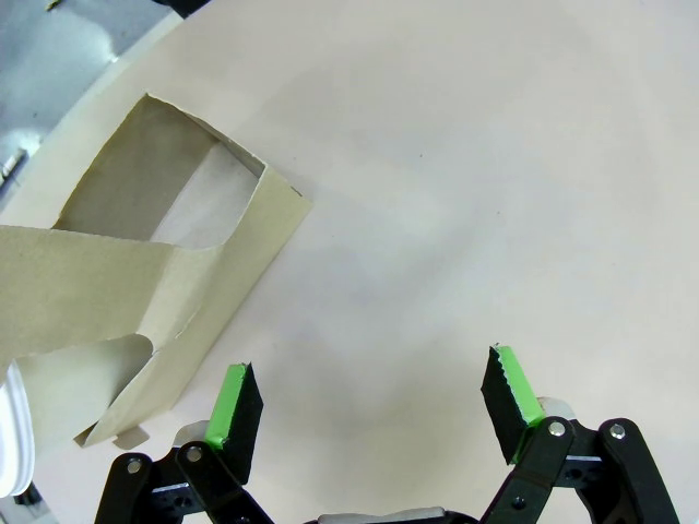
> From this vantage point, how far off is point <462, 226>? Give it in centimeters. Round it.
23 cm
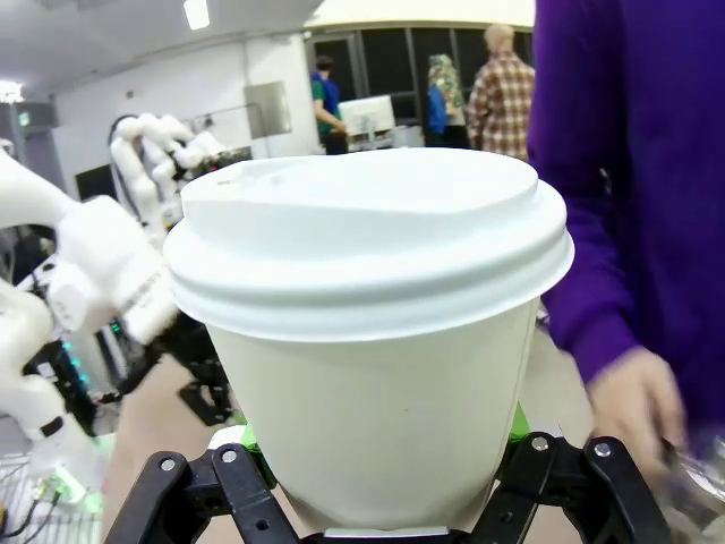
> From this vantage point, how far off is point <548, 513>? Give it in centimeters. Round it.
39 cm
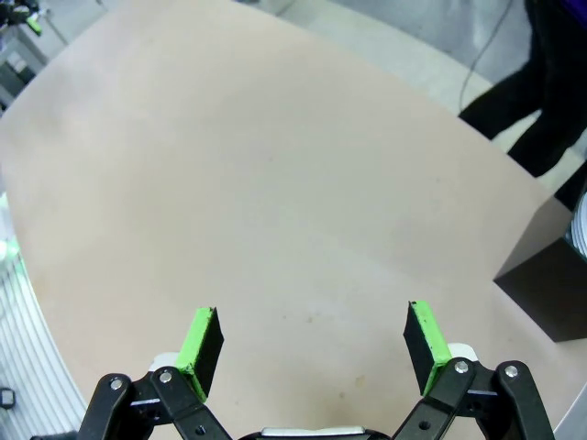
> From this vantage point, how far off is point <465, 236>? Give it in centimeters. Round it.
33 cm
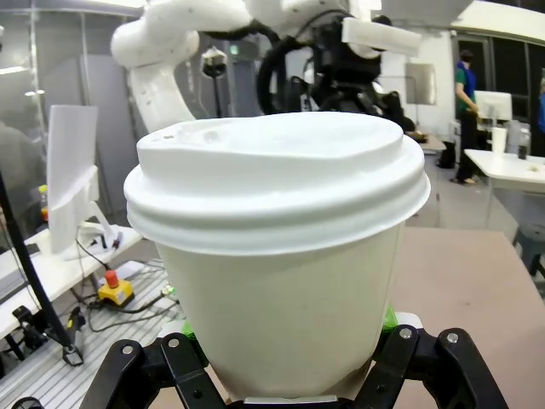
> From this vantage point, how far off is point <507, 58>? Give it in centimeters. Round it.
403 cm
